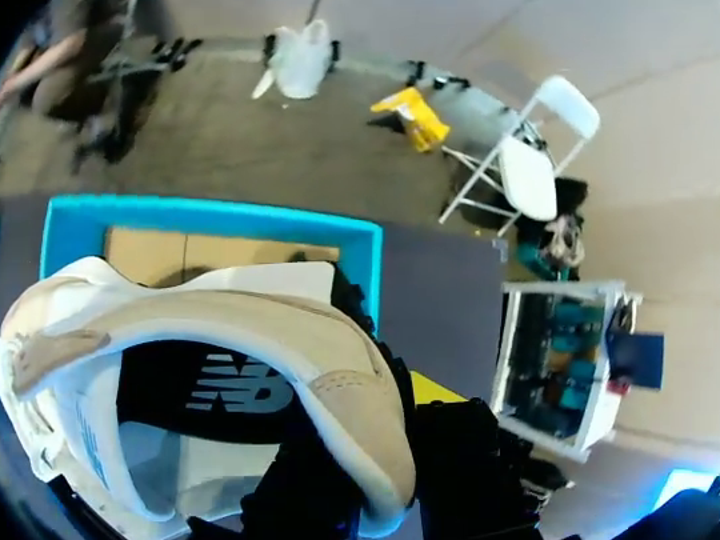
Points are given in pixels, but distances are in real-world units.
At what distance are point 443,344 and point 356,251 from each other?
0.807 ft

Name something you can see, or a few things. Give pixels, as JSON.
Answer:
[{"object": "shoebox", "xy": [212, 227]}, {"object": "shoe", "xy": [212, 344]}]

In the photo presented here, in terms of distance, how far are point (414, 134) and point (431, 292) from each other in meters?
1.109

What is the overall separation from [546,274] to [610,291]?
0.675 m

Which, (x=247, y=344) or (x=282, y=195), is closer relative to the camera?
(x=247, y=344)

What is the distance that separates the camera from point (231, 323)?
0.234 feet

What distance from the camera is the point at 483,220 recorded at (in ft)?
4.755

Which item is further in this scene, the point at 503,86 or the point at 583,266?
the point at 583,266

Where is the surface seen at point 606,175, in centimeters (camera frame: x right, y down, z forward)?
(168.7, -67.7, 131.1)

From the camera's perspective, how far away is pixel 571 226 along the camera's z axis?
4.511 ft

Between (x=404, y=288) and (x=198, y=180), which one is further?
(x=198, y=180)

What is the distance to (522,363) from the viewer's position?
1.236 meters

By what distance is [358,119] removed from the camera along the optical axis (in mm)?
1238

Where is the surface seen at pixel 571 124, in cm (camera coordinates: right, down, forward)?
(90.2, -64.9, 84.6)

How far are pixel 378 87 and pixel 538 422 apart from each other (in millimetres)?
1921

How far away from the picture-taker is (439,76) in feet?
4.420

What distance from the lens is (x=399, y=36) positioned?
3.496ft

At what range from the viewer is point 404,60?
134.1 cm
